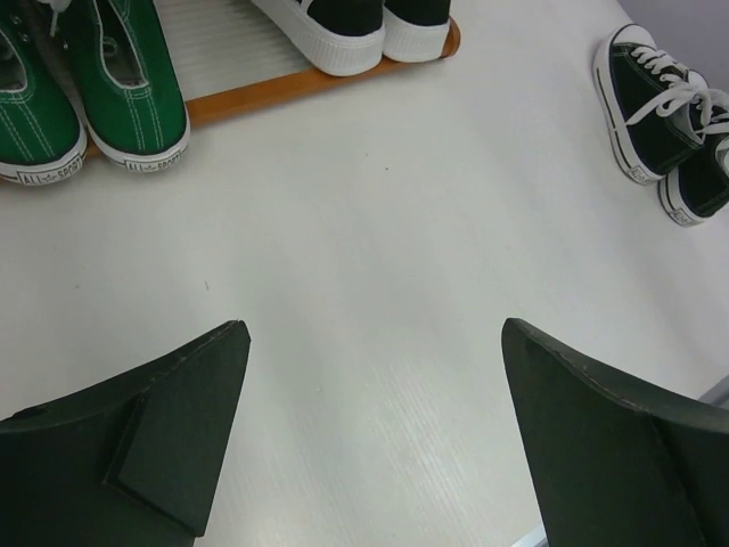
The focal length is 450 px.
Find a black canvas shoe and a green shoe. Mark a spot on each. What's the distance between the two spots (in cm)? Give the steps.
Black canvas shoe: at (416, 23), depth ≈ 41.8 cm
Green shoe: at (117, 56), depth ≈ 29.5 cm
Gap across the image ≈ 23.2 cm
Depth gap = 41.8 − 29.5 = 12.3 cm
Distance = √(gap across the image² + depth gap²) = √(23.2² + 12.3²) = 26.3 cm
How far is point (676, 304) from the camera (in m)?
0.488
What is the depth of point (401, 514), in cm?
31.9
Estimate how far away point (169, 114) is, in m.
0.304
